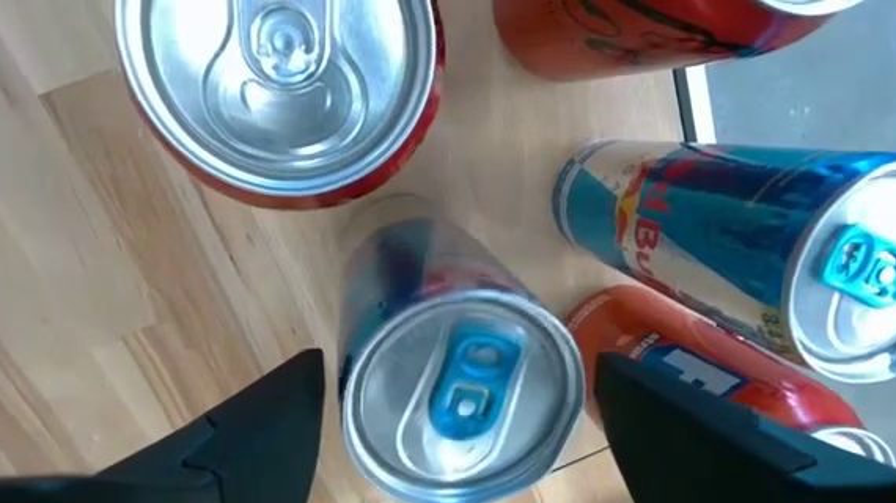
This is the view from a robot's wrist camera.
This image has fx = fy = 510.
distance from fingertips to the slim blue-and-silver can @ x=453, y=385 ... 0.3in
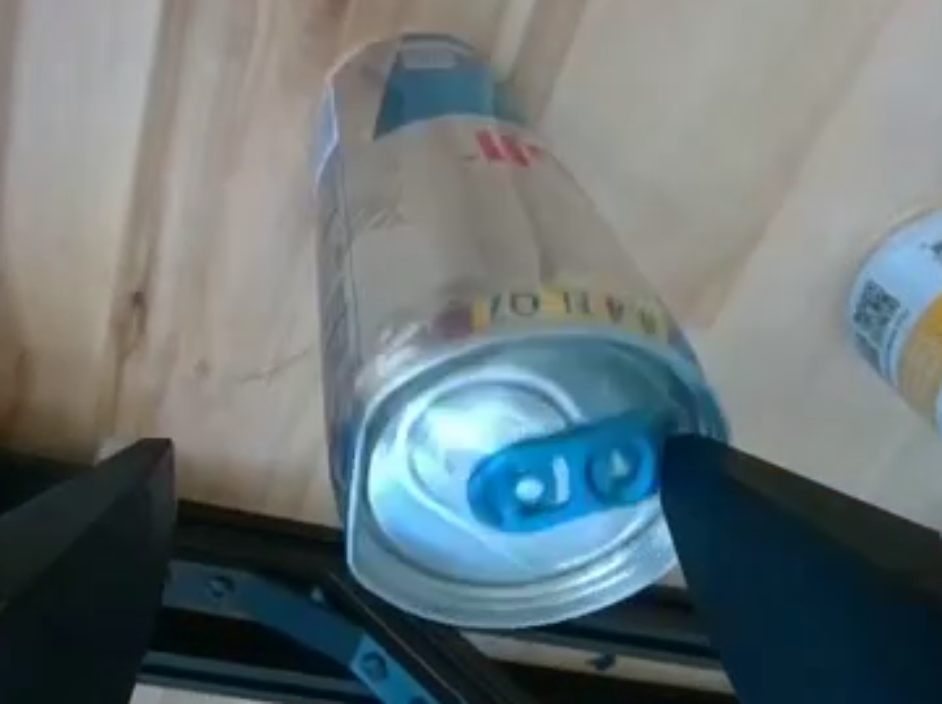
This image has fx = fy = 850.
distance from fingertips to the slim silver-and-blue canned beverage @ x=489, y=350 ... 0.8in
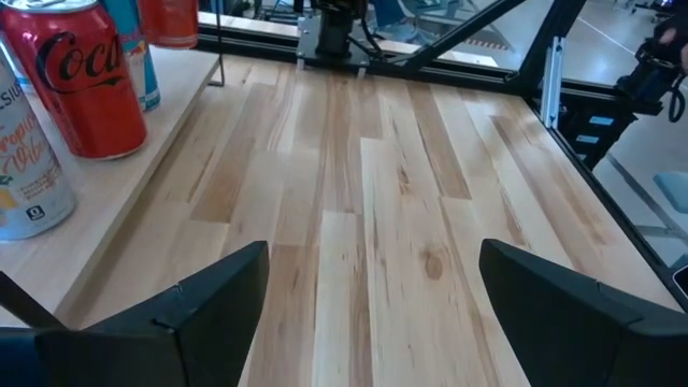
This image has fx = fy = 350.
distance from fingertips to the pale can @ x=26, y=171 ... 9.2in
